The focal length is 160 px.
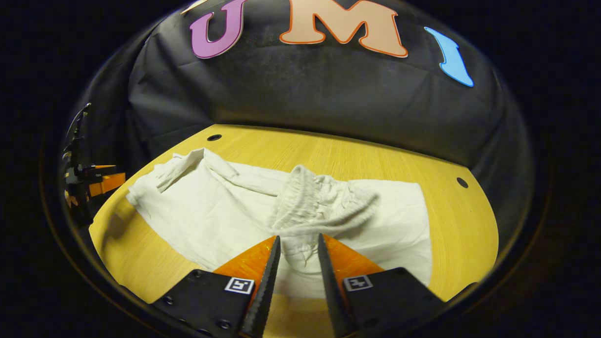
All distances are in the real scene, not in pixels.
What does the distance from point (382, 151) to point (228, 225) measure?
0.471m

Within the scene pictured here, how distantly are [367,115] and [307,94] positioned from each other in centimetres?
19.3

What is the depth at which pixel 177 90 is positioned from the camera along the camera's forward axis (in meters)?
0.461

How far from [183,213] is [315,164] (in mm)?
322

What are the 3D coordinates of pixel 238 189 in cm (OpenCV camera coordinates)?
(-12.2, 4.4, 28.9)

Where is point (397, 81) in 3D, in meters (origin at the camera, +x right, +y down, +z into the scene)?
(0.279, -0.288, 0.319)

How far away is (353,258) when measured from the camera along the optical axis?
0.090m

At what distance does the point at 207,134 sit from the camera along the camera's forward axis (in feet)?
1.873

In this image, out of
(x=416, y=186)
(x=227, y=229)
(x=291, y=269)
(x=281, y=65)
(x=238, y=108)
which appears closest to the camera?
(x=291, y=269)

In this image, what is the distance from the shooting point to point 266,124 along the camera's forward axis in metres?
0.548

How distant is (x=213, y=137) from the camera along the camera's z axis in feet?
1.765

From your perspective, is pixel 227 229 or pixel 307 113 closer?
pixel 227 229

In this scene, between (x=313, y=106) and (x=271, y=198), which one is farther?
(x=313, y=106)

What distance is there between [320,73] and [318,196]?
1.258 feet

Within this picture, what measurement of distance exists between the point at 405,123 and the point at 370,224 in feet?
1.304

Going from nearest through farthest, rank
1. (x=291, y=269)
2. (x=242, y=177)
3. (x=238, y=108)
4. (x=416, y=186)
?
(x=291, y=269)
(x=416, y=186)
(x=242, y=177)
(x=238, y=108)

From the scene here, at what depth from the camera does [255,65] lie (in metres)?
0.379

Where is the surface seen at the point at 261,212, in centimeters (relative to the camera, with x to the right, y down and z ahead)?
(-6.3, 8.0, 24.3)

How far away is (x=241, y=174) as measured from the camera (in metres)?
0.319

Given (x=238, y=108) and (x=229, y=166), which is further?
(x=238, y=108)

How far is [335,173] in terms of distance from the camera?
0.357 metres

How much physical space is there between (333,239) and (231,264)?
9.0 centimetres

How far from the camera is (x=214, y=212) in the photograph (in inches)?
8.99
